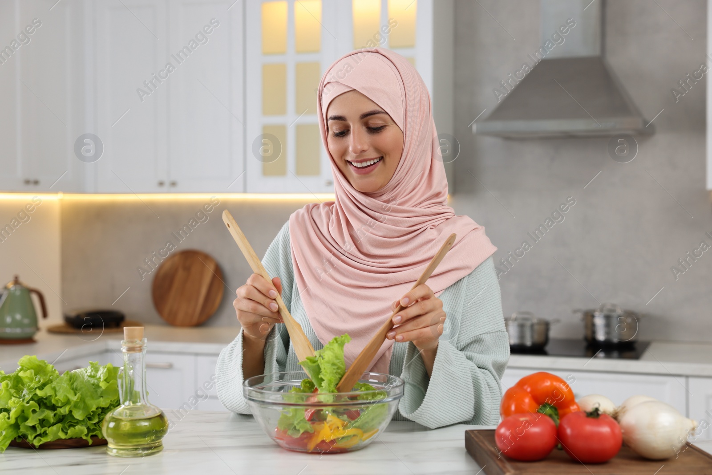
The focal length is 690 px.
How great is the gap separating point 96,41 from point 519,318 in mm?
2198

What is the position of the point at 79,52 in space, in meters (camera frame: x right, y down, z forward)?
(-1.24, -0.83, 3.10)

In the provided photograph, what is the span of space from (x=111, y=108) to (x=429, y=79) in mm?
1427

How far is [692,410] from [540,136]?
121 centimetres

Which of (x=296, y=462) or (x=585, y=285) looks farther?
(x=585, y=285)

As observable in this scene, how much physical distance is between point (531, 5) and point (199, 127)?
1.52 meters

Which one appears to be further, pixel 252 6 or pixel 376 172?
pixel 252 6

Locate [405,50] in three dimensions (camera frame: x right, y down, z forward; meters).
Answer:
(0.19, -0.74, 2.73)

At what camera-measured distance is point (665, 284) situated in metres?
2.83

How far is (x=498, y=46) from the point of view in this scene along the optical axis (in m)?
3.00

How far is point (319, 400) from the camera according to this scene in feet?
3.08

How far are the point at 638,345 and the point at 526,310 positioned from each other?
48 cm

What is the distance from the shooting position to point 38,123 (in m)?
2.93

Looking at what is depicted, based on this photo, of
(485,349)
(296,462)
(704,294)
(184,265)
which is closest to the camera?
(296,462)

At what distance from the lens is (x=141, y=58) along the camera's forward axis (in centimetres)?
303

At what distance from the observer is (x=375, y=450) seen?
100cm

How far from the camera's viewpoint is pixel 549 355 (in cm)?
250

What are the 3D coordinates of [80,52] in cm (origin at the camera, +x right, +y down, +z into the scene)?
(-124, -83, 310)

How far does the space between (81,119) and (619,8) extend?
2375mm

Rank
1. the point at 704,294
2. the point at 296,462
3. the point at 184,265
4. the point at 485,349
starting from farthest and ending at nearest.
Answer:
the point at 184,265 > the point at 704,294 > the point at 485,349 > the point at 296,462

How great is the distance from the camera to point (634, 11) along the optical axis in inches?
112

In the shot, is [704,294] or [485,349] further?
[704,294]

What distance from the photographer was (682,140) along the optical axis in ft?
9.16
